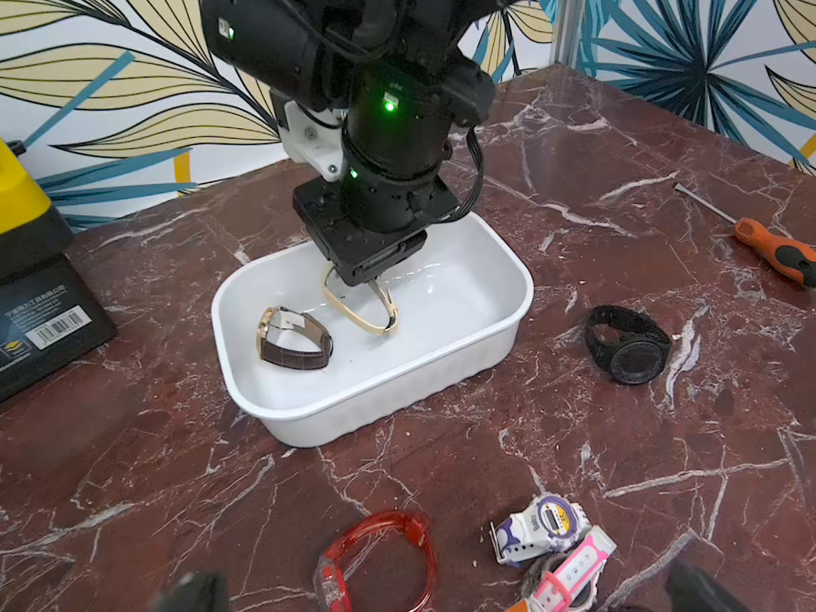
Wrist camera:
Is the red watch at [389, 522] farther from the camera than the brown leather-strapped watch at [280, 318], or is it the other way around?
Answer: brown leather-strapped watch
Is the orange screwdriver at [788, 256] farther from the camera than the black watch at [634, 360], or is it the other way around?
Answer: orange screwdriver
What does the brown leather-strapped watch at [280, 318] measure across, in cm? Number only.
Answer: 6.3
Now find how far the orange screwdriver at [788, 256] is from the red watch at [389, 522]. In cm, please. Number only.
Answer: 44.7
